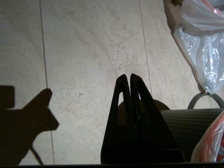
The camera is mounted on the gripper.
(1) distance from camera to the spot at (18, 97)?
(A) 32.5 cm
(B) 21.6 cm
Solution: A
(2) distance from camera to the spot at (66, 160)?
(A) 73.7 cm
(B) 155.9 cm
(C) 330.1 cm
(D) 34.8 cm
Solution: D
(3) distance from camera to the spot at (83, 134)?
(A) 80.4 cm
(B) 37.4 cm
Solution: B
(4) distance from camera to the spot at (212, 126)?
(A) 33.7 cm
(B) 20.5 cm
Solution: B
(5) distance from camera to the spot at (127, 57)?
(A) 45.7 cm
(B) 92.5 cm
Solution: A
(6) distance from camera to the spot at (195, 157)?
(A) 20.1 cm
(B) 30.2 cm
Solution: A
